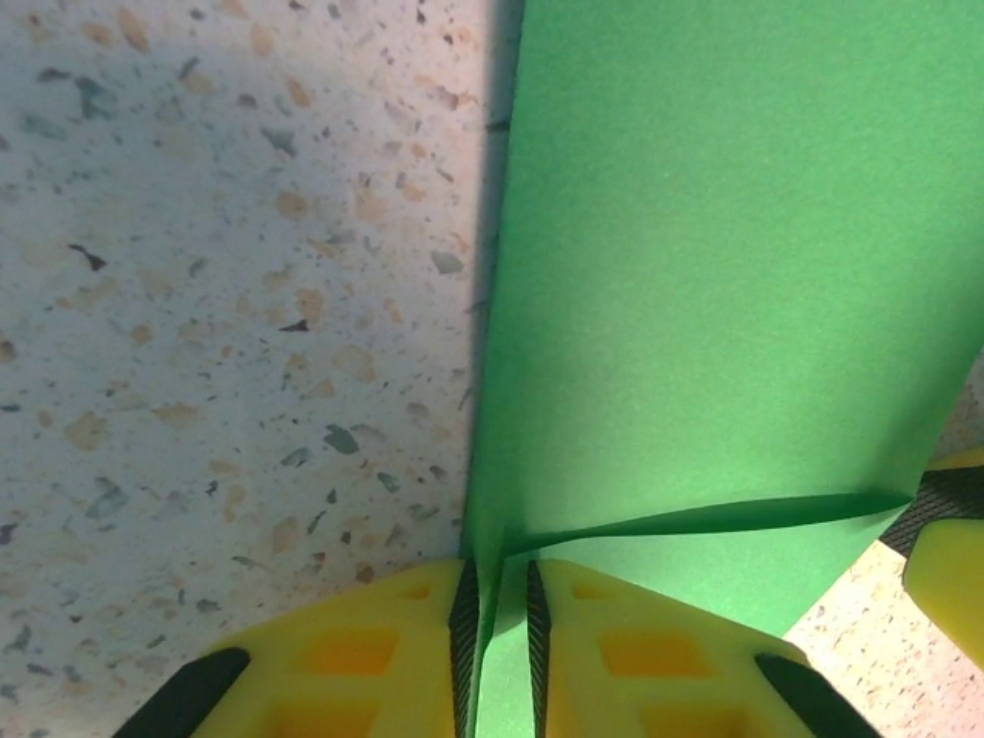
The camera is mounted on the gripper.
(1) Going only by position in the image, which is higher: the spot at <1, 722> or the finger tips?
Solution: the finger tips
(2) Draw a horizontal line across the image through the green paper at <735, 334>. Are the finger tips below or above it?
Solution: below
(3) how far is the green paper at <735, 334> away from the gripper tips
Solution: about 5.5 cm
